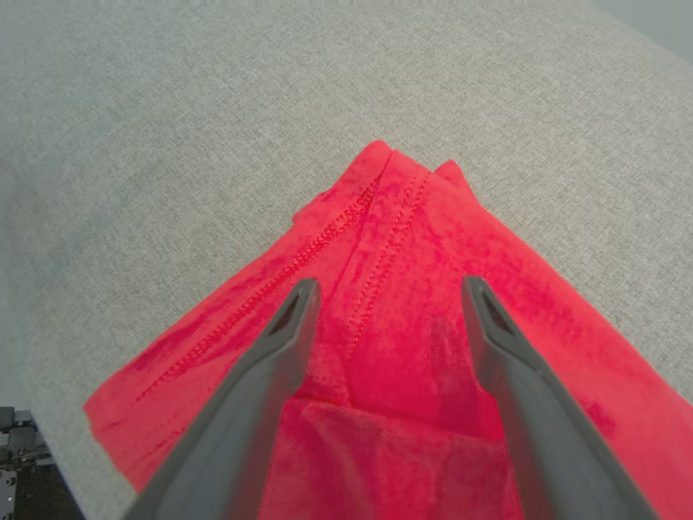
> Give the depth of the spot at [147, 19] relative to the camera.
approx. 0.262 metres
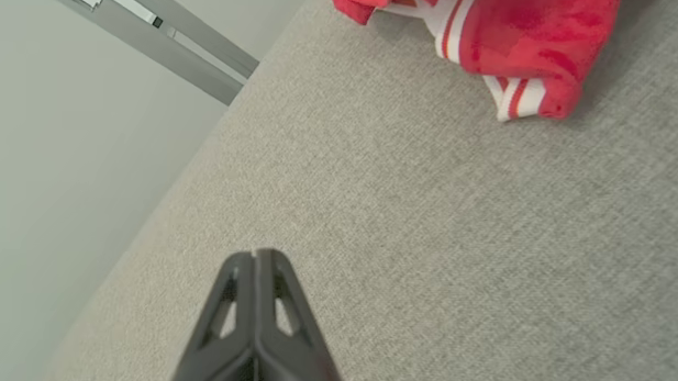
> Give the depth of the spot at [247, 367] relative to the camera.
approx. 0.078 metres
